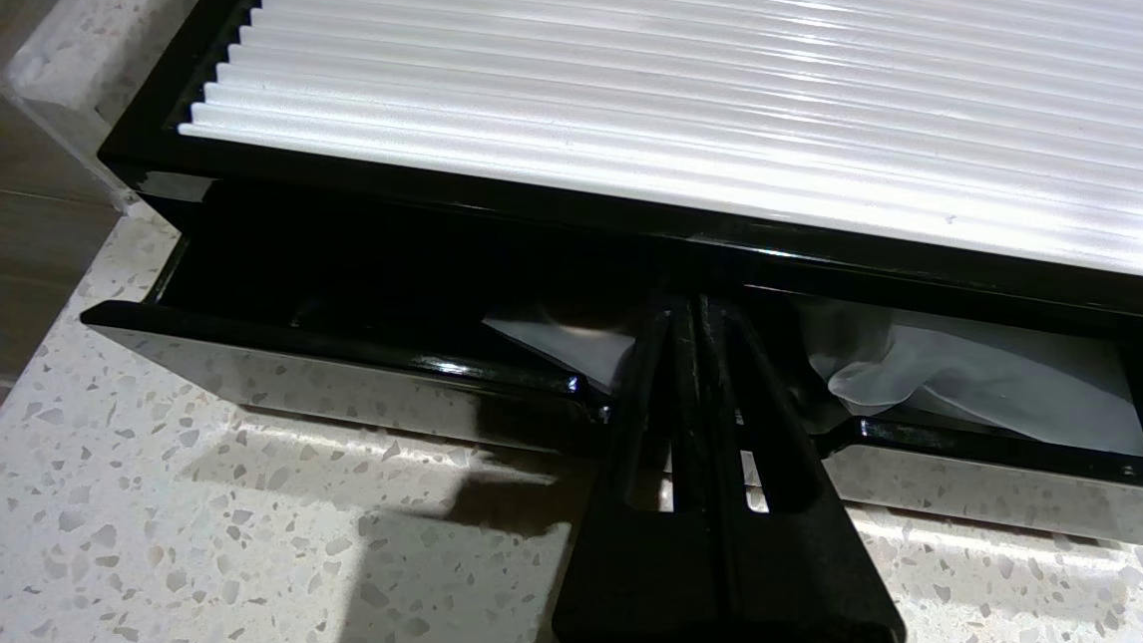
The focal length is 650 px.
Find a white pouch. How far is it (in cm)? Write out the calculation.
Pixel: (1025, 382)
Endpoints: (807, 351), (1130, 399)
Size in the image = sqrt((1130 - 807)**2 + (399 - 351)**2) = 327 px
Real size ~ 6.7 cm
Distance from the camera = focal length * real size / size in the image = 650 * 6.7 / 327 = 13.3 cm
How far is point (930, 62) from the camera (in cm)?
12.6
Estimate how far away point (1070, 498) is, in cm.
11.5
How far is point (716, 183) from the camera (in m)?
0.11
